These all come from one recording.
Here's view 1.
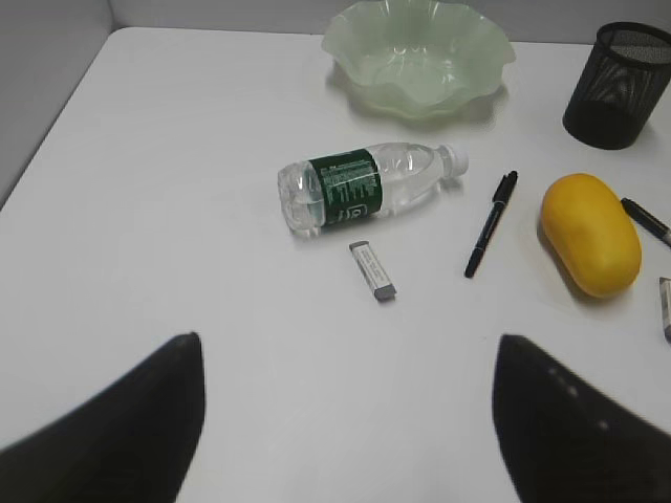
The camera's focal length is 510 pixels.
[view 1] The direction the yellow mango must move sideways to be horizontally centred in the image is left.
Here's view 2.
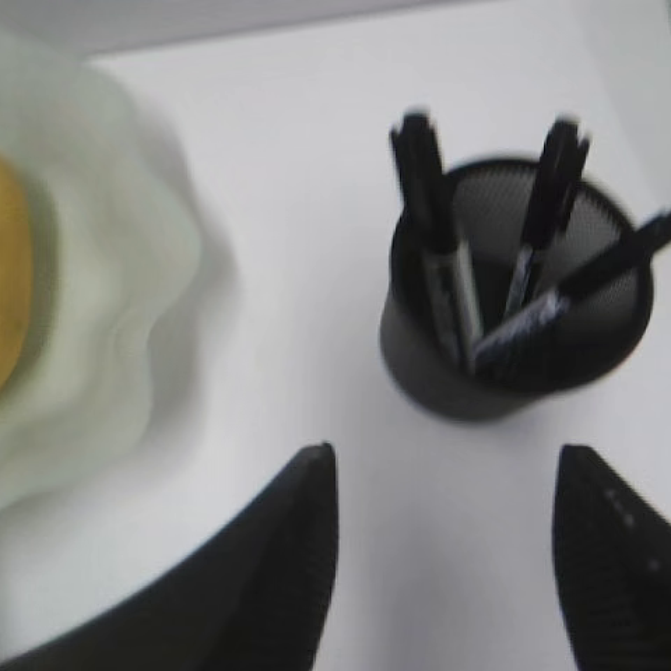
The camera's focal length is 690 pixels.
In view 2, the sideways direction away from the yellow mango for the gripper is right.
